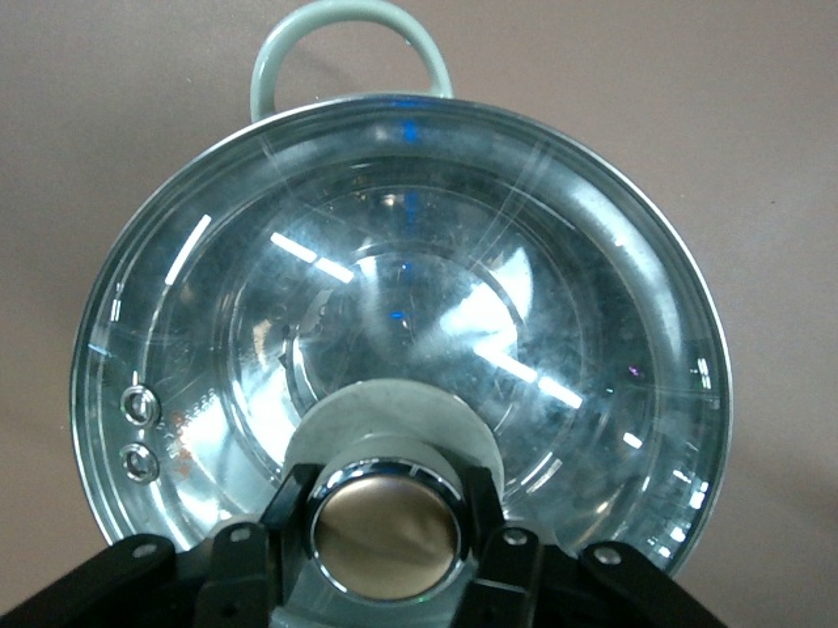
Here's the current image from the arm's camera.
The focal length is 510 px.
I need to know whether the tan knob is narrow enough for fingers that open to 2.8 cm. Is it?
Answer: no
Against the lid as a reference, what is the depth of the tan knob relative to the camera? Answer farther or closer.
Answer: closer
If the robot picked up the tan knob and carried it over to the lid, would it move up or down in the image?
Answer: up
